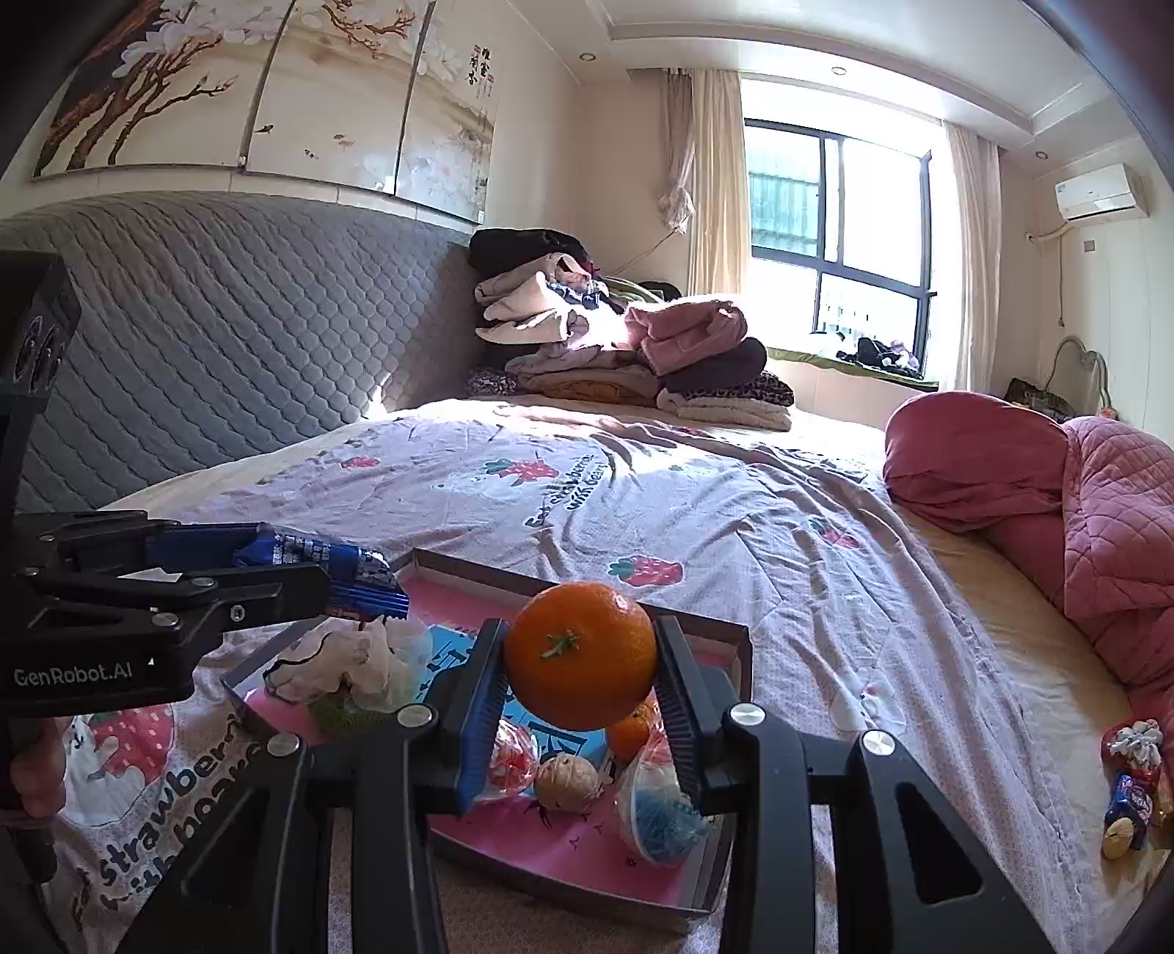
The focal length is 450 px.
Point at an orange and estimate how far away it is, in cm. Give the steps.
Location: (580, 647)
Edges: (504, 656), (657, 656)
Span in the image = 657 − 504 = 153 px
Actual span ≈ 3.6 cm
Distance from the camera = focal length × actual span / span in the image = 450 × 3.6 / 153 = 10.6 cm
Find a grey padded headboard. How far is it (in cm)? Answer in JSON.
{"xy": [242, 326], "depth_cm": 63.8}
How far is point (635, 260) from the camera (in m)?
2.45
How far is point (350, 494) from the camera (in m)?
0.56
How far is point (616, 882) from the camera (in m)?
0.16
